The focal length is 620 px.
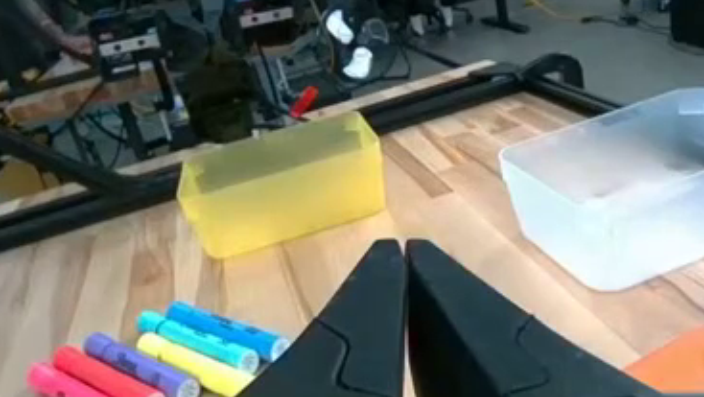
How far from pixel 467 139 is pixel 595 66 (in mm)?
2939

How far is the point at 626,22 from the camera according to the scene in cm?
392.3

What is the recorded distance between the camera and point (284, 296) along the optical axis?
0.49m

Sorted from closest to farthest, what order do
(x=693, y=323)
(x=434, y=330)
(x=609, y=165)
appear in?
1. (x=434, y=330)
2. (x=693, y=323)
3. (x=609, y=165)

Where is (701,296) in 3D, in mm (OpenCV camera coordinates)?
(211, 59, 378)

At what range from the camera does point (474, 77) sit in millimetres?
821

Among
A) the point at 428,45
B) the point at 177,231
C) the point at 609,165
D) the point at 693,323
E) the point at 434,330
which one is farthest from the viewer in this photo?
the point at 428,45

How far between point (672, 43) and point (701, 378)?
3.61 metres

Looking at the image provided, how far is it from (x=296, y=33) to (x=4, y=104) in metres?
1.39

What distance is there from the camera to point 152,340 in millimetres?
437

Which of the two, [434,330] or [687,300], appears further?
[687,300]

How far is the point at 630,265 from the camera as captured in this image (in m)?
0.39

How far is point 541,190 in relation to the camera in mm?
423

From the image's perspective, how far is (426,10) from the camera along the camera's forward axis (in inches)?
174.92

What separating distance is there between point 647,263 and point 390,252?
34.7 centimetres

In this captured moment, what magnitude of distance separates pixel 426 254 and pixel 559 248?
355 millimetres

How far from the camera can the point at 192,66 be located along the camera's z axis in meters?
0.56

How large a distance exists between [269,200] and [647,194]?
11.94 inches

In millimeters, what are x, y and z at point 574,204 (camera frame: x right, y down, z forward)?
(138, 3, 387)

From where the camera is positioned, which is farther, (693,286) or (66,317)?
(66,317)

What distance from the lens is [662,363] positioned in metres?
0.29

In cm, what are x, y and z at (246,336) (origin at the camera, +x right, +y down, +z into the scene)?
(-7.0, 9.1, 42.0)

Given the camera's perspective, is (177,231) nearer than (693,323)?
No
